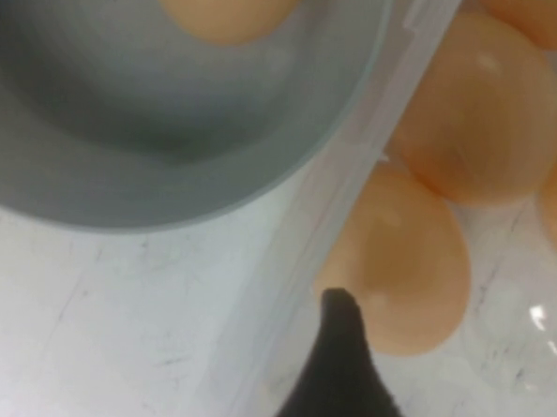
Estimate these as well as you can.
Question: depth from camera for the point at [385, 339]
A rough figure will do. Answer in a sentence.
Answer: The point at [385, 339] sits about 16 cm away.

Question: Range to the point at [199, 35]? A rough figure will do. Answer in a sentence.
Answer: The camera is 16 cm from the point at [199, 35].

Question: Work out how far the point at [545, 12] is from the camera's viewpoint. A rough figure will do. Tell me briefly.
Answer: Roughly 17 cm from the viewpoint.

